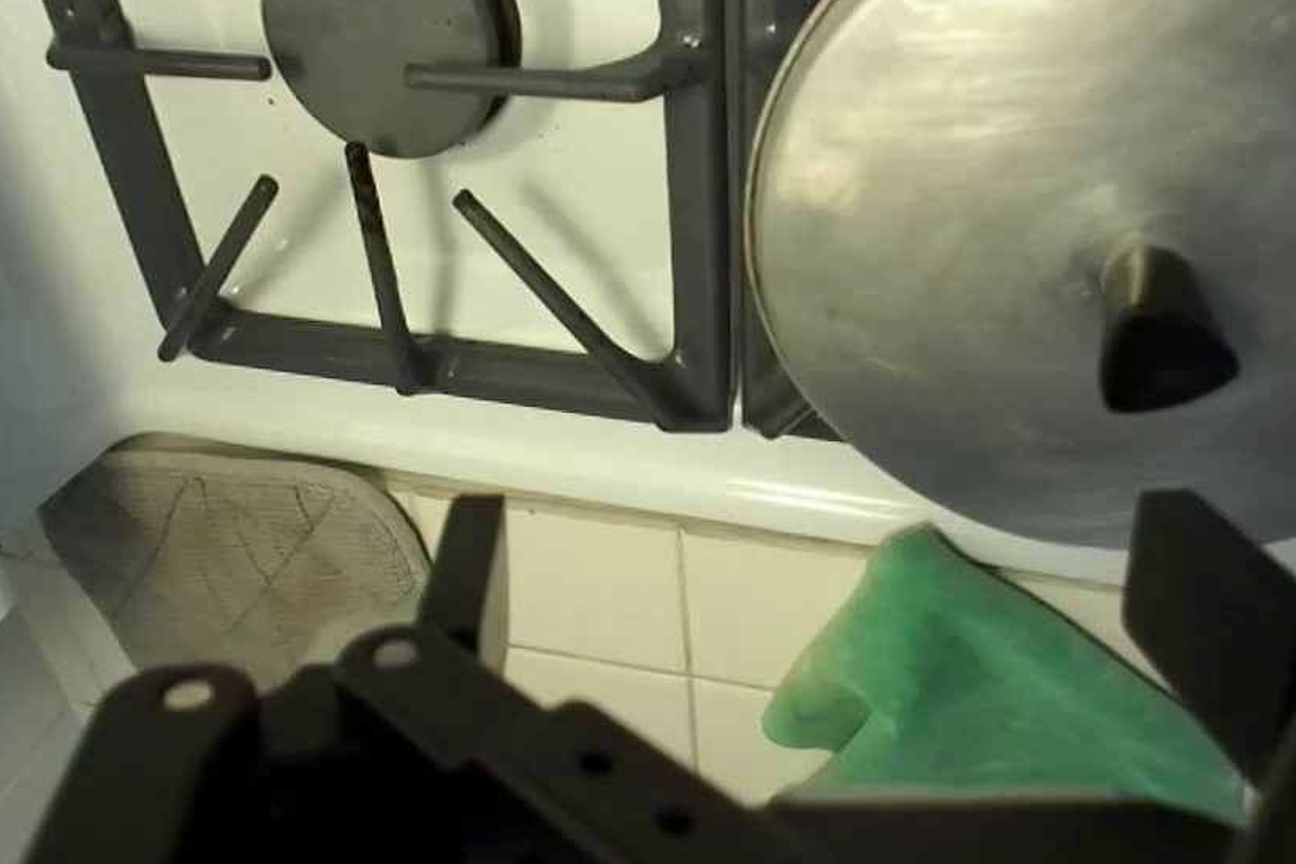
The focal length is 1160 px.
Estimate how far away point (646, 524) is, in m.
0.439
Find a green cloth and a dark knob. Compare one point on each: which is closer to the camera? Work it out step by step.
Green cloth: pixel (996, 684), depth ≈ 41.0 cm
Dark knob: pixel (1160, 337), depth ≈ 20.1 cm
Comparison: 20.1 < 41.0
Closer: dark knob
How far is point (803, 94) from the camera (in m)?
0.222
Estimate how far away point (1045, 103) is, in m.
0.209
